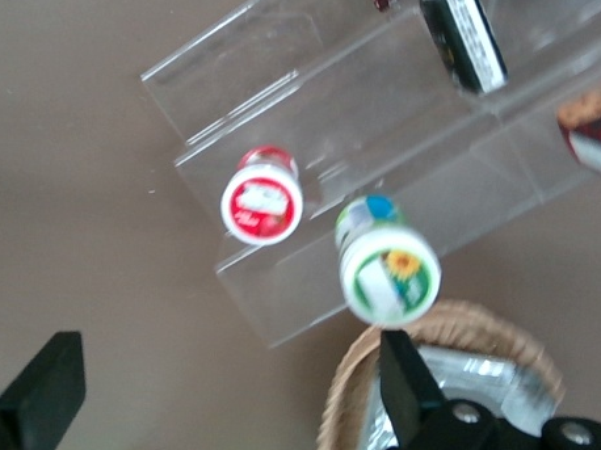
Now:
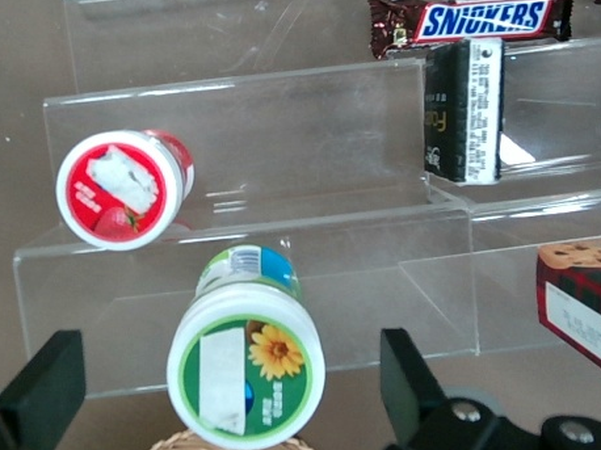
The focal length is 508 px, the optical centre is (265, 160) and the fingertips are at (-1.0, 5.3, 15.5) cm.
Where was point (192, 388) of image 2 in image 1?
[365, 302]
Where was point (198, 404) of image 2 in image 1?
[372, 310]
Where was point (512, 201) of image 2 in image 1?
[523, 91]
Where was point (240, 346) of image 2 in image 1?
[380, 270]
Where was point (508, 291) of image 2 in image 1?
[548, 147]
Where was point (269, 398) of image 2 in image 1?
[409, 290]
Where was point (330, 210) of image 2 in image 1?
[399, 149]
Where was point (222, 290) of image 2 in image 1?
[355, 242]
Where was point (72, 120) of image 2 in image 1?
[200, 167]
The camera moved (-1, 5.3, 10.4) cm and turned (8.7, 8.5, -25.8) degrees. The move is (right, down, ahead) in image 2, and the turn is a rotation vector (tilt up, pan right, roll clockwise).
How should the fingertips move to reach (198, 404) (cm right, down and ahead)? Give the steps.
In image 1: (372, 310)
Lens distortion: small
Corrected for the turn = (372, 310) rotated by (-8.7, -8.5, 25.8) degrees = (205, 411)
Shift in x = 205 − 198 = 7 px, too small to triangulate
Estimated depth ≈ 17.0 cm
Right of the camera = (x − centre x) × depth ÷ focal length = (198 − 265) × 17.0 ÷ 508 = -2.2 cm
Down from the camera = (y − centre y) × depth ÷ focal length = (404 − 160) × 17.0 ÷ 508 = 8.2 cm
Offset = (right, down, depth) − fingertips = (-2.2, 8.2, 17.0) − (-1.0, 5.3, 15.5) = (-1.2, 2.9, 1.5) cm
Would the fingertips close on that exact spot? no
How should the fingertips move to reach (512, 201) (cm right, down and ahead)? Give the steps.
In image 1: (523, 91)
Lens distortion: small
Corrected for the turn = (523, 91) rotated by (-8.7, -8.5, 25.8) degrees = (425, 264)
Shift in x = 425 − 512 = -87 px
Pixels from centre = 425 − 265 = 160 px
Depth = (focal length × move right − pixels from centre × move ahead) ÷ shift = (508 × (-1) − 160 × 10.4) ÷ (-87) = (-508 − 1664) ÷ (-87) = -2172 ÷ (-87) = 25.0 cm
Right of the camera = (x − centre x) × depth ÷ focal length = (512 − 265) × 25.0 ÷ 508 = 12.2 cm
Down from the camera = (y − centre y) × depth ÷ focal length = (201 − 160) × 25.0 ÷ 508 = 2.0 cm
Offset = (right, down, depth) − fingertips = (12.2, 2.0, 25.0) − (-1.0, 5.3, 15.5) = (13.2, -3.3, 9.5) cm
Would the fingertips close on that exact spot? no
